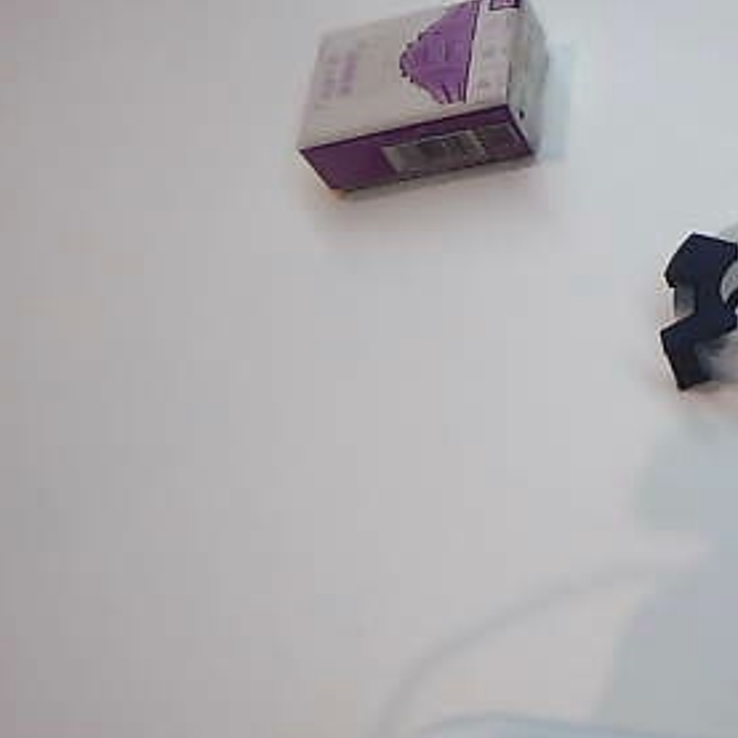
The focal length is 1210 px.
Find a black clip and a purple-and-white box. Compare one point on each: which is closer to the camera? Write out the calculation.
Black clip: pixel (702, 257), depth ≈ 32.0 cm
Purple-and-white box: pixel (424, 94), depth ≈ 38.2 cm
Comparison: 32.0 < 38.2
Closer: black clip
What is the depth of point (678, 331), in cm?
30.9
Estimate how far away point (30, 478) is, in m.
0.391
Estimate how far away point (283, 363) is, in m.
0.379
